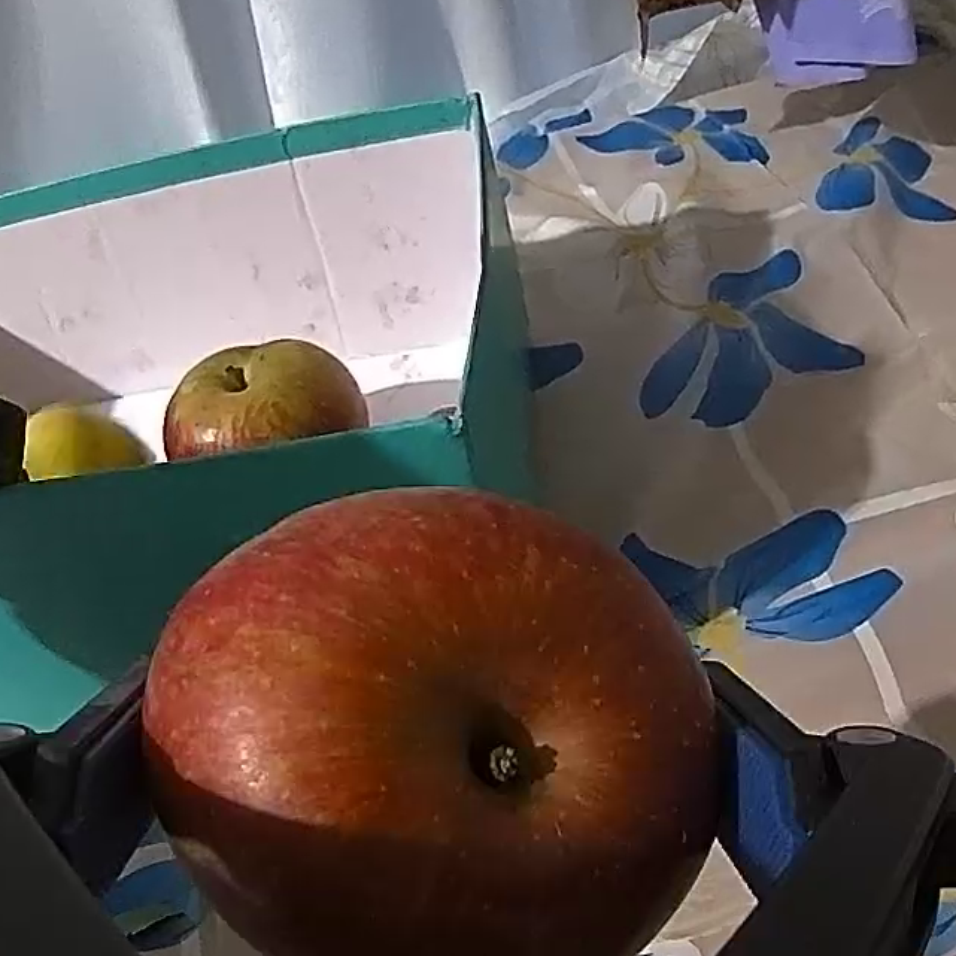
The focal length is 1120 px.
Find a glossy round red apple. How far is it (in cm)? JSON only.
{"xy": [428, 740], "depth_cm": 9.8}
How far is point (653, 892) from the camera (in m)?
0.101
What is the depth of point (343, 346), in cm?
47.9
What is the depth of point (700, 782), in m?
0.105
